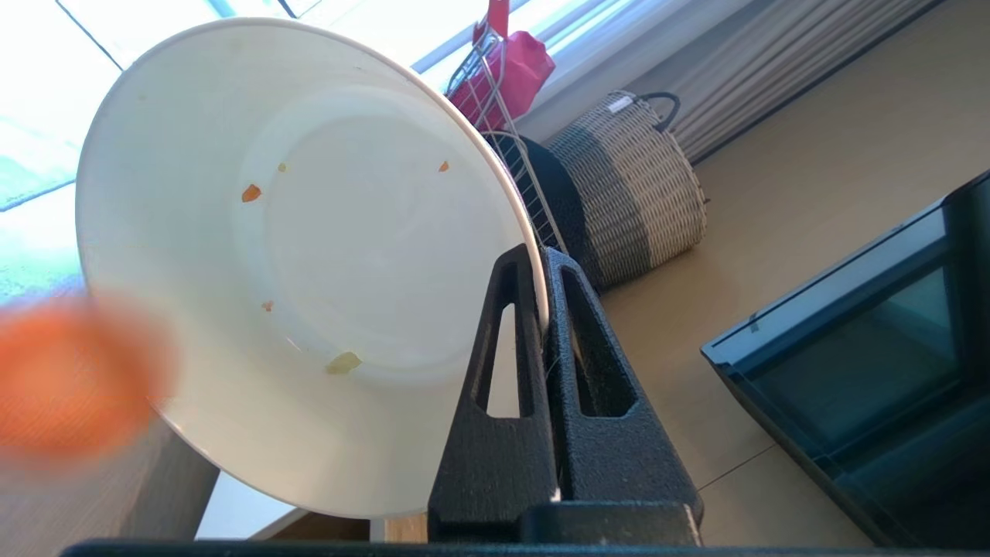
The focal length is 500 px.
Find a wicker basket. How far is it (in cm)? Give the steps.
Location: (616, 149)
Opposite edges: (606, 97), (652, 268)
Apparent size = sqrt((652 - 606)**2 + (268 - 97)**2) = 177 px
True size ~ 38.9 cm
Depth = focal length * true size / apparent size = 500 * 38.9 / 177 = 109.9 cm
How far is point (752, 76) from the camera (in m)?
1.181
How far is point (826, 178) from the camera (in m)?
1.046
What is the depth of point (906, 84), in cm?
110.1
